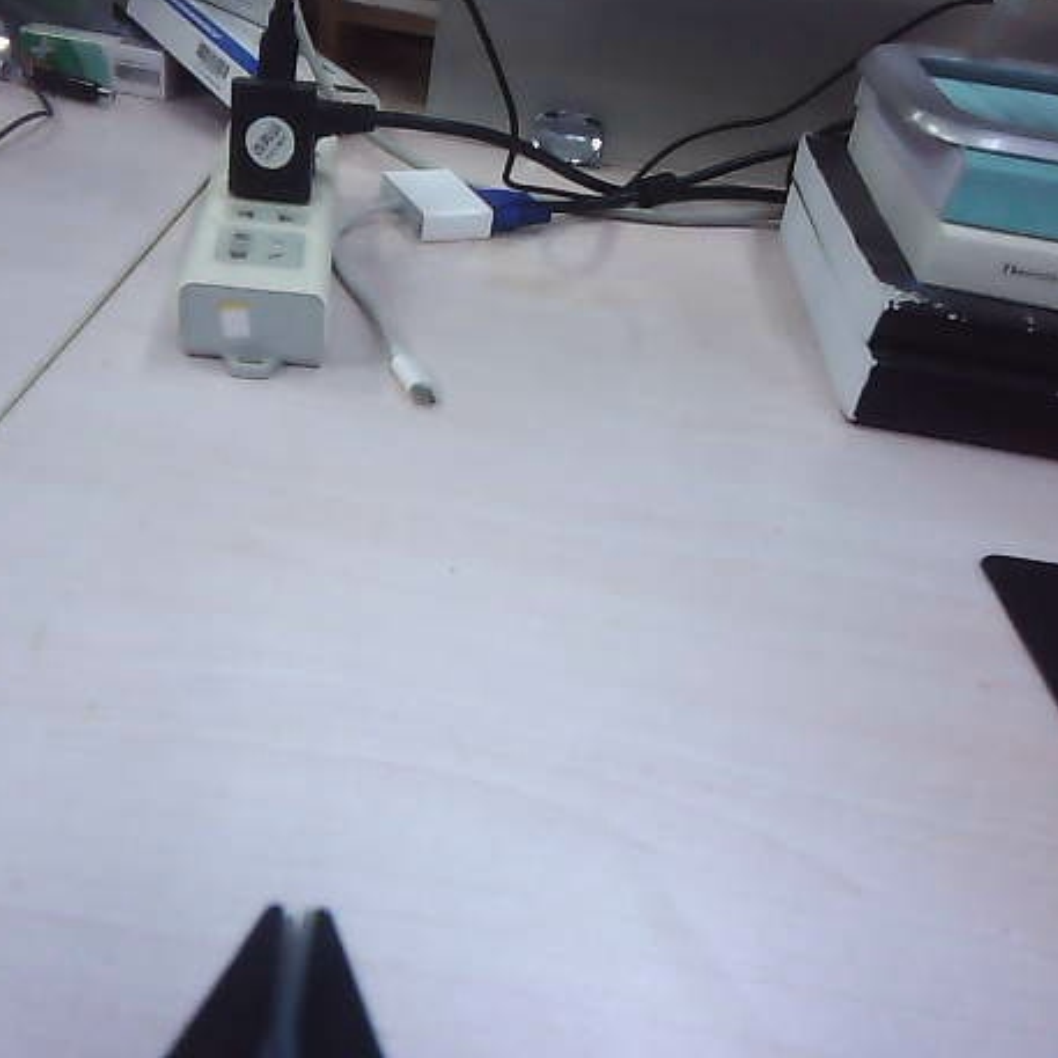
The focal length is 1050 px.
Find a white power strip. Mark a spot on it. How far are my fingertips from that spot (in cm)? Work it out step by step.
Where the fingertips would meet: pixel (296, 926), depth ~ 9.5 cm
White power strip: pixel (258, 260), depth ~ 40.5 cm
Ahead = object depth - fingertip depth = 40.5 - 9.5 = 31.0 cm
Right of the fingertips ~ -4.5 cm
Down from the fingertips ~ -13.2 cm
Straight-line distance = sqrt(ahead**2 + right**2 + down**2) = sqrt(31.0**2 + (-4.5)**2 + (-13.2)**2) = 34.0 cm
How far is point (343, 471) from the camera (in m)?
0.361
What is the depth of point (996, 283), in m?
0.419
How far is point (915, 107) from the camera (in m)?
0.440
